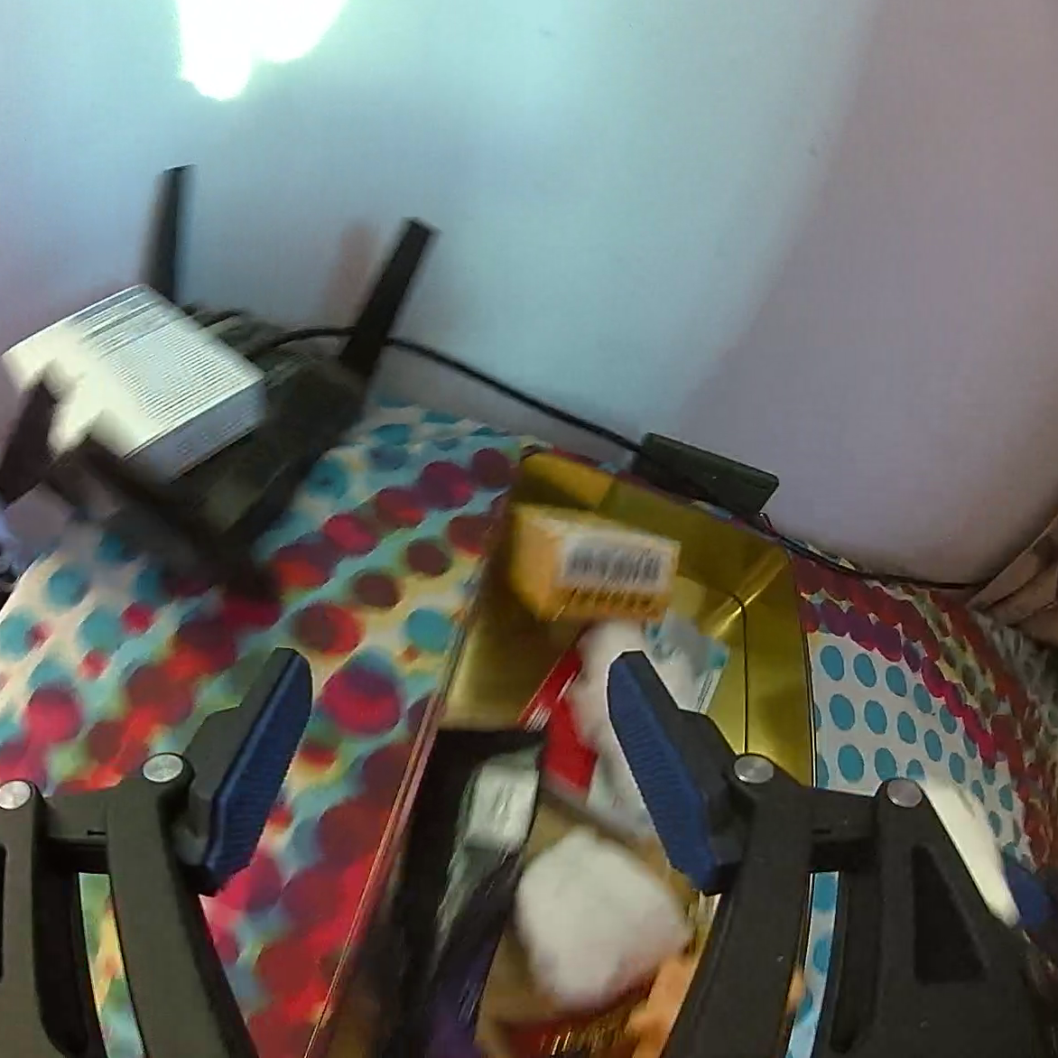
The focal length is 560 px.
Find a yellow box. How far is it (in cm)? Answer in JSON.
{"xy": [594, 576], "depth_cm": 18.2}
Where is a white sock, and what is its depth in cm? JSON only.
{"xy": [594, 914], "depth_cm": 13.4}
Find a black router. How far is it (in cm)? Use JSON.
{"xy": [251, 463], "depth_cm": 23.7}
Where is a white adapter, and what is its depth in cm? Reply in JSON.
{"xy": [152, 391], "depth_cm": 20.9}
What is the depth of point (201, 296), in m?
0.324
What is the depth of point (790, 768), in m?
0.179
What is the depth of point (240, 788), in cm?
7.3
